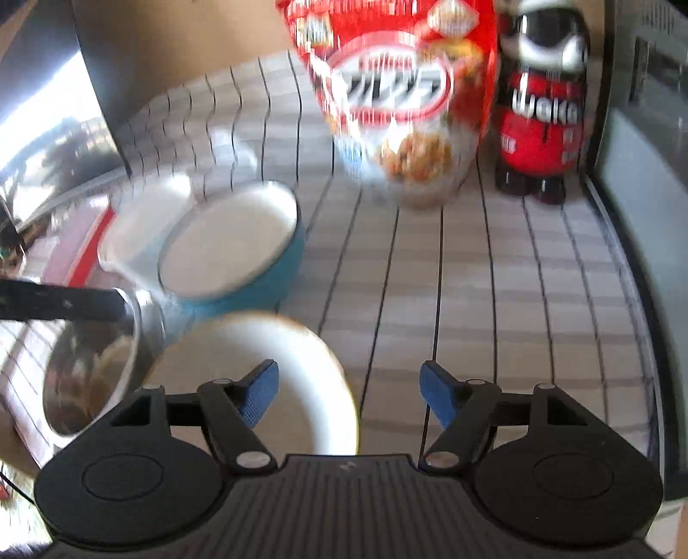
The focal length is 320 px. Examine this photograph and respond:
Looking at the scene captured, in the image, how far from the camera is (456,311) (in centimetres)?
25.2

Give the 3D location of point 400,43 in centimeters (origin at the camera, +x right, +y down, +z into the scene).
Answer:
(4.7, -22.7, 23.0)

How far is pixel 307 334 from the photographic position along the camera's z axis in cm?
19.0

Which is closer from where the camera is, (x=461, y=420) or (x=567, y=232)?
(x=461, y=420)

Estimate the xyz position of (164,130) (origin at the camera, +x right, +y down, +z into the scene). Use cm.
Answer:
(-31.1, -26.8, 42.5)

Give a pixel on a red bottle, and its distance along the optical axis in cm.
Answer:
(540,125), 23.0 cm

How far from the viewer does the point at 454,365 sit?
0.736 feet

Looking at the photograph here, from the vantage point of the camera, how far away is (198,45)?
336mm

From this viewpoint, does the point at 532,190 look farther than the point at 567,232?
Yes

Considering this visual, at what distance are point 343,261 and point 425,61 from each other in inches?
8.24

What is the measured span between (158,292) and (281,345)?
0.24 m

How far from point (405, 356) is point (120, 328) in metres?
0.29

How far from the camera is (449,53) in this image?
0.705 ft

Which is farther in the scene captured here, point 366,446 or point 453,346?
point 453,346

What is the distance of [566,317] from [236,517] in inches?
10.70

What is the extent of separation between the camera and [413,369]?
22.9cm

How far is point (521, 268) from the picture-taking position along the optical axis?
26.4 centimetres

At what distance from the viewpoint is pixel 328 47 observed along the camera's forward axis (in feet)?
0.86
